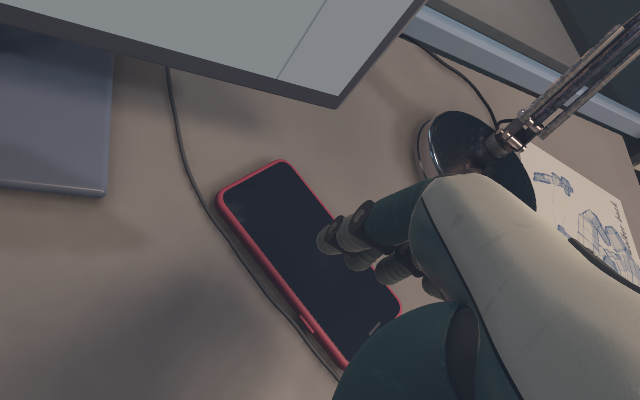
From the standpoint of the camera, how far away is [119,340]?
23.7 centimetres

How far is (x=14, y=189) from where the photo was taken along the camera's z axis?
0.242 metres

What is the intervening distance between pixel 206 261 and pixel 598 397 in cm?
24.3

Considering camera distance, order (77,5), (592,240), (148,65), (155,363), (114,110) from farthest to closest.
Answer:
1. (592,240)
2. (148,65)
3. (114,110)
4. (155,363)
5. (77,5)

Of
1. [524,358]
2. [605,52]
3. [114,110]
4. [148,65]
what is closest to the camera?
[524,358]

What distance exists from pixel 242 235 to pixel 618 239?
53.0 cm

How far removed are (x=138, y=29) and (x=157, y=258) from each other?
12.5 cm

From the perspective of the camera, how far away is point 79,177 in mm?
258

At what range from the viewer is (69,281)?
0.781 ft

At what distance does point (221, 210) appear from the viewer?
298mm

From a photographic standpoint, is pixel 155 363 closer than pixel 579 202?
Yes

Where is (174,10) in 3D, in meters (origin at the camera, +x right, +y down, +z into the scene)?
(-0.068, -0.089, 0.217)

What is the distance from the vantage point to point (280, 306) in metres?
0.291

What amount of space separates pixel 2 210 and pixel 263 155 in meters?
0.169

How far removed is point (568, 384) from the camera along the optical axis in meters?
0.070

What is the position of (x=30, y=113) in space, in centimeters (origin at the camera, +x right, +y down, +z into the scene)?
(-16.4, -4.9, 26.1)

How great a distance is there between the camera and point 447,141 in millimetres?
440

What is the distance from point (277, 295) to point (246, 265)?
28 mm

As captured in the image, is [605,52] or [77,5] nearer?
[77,5]

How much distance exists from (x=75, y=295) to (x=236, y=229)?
0.098 meters

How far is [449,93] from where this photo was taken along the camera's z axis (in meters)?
0.548

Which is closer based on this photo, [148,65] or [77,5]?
[77,5]

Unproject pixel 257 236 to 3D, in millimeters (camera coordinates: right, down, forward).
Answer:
(-41, 24, 299)
